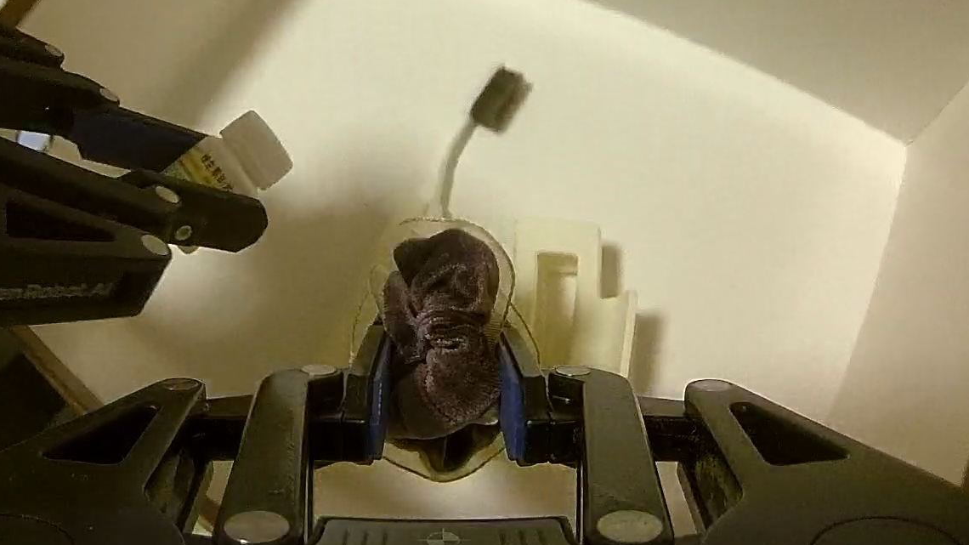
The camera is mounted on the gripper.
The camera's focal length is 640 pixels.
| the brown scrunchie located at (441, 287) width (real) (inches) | 0.8 |
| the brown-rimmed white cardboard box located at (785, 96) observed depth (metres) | 0.258 |
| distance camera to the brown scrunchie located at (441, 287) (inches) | 5.1 |
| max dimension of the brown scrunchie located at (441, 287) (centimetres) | 4.3 |
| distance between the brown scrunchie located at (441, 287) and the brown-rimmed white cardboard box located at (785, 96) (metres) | 0.212 |
